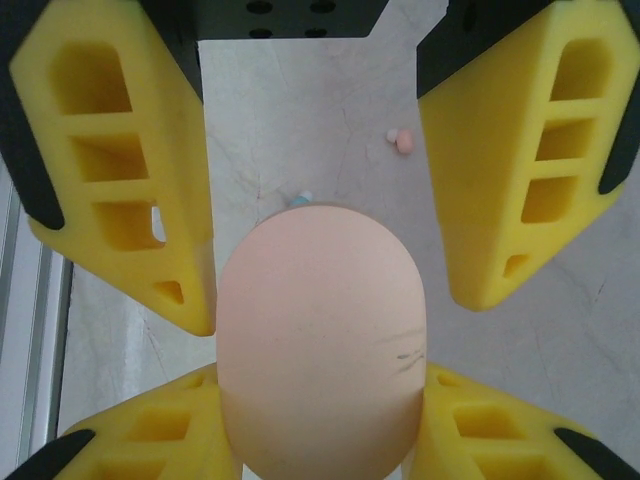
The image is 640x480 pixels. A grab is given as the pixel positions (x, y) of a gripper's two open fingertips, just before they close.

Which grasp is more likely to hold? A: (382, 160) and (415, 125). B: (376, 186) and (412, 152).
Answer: A

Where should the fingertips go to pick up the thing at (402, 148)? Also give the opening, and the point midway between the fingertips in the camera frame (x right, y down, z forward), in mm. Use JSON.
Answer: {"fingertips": [[384, 153], [414, 131]], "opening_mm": 36, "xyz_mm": [77, -90, 356]}

